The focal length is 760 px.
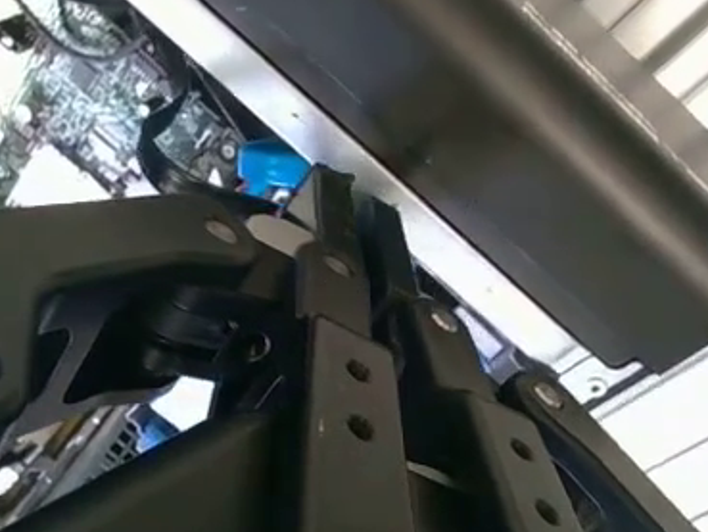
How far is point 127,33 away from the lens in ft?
1.066

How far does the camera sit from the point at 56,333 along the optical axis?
0.094 metres

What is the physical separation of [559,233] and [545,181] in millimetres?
12

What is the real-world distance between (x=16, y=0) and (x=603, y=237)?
28.8 centimetres

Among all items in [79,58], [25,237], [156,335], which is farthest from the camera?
[79,58]

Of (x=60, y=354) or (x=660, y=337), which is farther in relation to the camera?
(x=660, y=337)

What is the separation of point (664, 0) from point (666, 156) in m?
0.152

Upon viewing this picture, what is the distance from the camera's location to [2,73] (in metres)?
0.349

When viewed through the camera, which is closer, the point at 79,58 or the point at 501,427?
the point at 501,427

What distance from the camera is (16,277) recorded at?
0.082 m

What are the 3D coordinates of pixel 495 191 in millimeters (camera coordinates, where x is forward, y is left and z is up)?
(155, -29, 15)

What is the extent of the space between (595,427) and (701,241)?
0.057 meters

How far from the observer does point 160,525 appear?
0.070 m

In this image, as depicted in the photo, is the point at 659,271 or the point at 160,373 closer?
the point at 160,373

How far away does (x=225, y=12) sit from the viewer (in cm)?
15.0

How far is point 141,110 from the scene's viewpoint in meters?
0.339

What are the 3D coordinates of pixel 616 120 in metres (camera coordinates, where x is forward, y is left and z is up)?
(0.150, -0.051, 0.029)

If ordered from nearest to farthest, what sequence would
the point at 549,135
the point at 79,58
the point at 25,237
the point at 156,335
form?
the point at 25,237
the point at 156,335
the point at 549,135
the point at 79,58

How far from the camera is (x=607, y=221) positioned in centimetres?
15.4

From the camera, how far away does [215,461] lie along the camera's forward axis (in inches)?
3.15

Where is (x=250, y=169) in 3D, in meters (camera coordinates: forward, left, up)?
(0.178, 0.025, 0.023)

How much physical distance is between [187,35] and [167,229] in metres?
0.065

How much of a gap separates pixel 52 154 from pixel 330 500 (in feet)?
1.080
